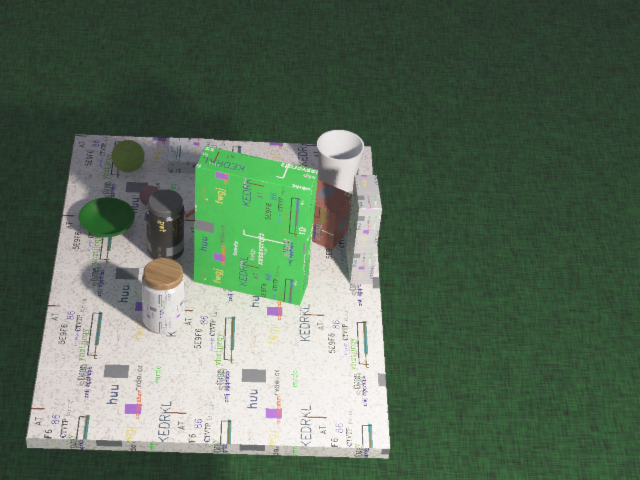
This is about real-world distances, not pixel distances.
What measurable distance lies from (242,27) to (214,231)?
220.9 centimetres

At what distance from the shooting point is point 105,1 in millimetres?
4712

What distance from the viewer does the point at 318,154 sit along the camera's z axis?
2805 millimetres

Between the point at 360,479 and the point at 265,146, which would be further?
the point at 360,479

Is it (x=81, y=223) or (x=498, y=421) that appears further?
(x=498, y=421)

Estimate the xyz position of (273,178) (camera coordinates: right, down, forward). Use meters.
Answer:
(-0.078, -0.103, 2.453)

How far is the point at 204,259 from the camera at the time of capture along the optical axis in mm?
2607

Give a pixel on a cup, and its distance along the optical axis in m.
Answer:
[339,158], 2.873 m

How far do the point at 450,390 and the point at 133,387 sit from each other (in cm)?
132.9

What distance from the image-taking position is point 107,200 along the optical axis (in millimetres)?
2764

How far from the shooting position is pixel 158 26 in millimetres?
4634

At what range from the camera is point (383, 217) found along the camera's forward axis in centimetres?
406.4

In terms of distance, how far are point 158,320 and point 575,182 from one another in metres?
2.002

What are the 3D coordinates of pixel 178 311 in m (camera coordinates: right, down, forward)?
(-0.245, 0.124, 2.532)

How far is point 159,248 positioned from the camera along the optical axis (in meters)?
2.655

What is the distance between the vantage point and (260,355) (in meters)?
2.537

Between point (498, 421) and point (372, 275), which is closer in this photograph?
point (372, 275)

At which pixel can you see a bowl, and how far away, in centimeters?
[106, 217], 275.4 centimeters

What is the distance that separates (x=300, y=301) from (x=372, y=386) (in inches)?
8.71
